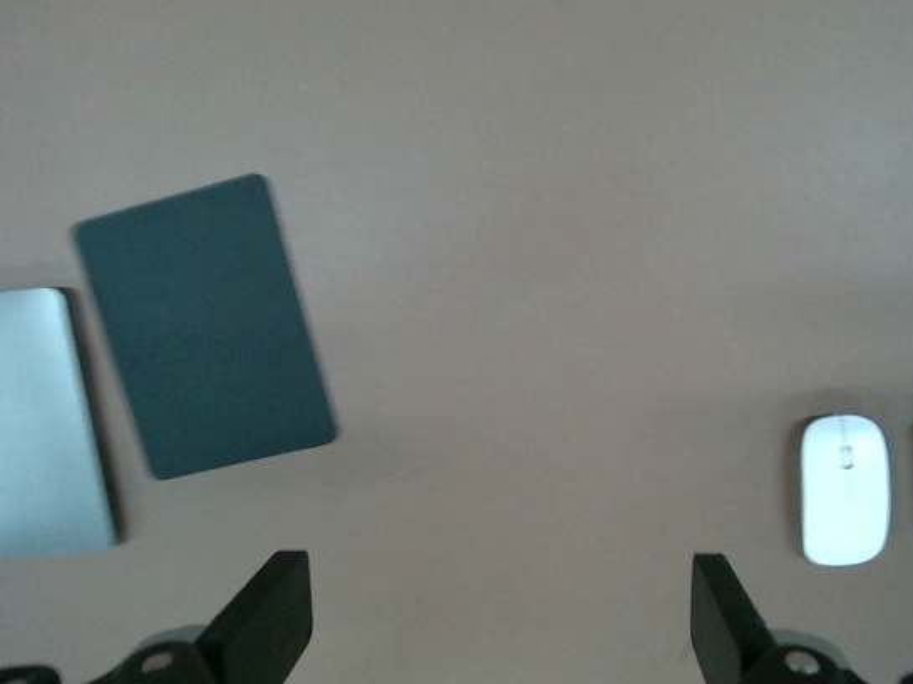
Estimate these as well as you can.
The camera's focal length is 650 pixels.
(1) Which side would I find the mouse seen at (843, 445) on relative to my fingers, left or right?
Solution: Pretty sure it's right.
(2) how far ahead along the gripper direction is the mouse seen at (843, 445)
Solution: About 27.9 cm, forward only.
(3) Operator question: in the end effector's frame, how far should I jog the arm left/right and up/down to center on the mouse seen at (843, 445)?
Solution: It's 21.8 cm to the right and 3.3 cm down.
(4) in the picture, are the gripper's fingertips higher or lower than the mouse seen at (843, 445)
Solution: The gripper's fingertips are lower in the picture.
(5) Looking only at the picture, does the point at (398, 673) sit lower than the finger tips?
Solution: Yes.
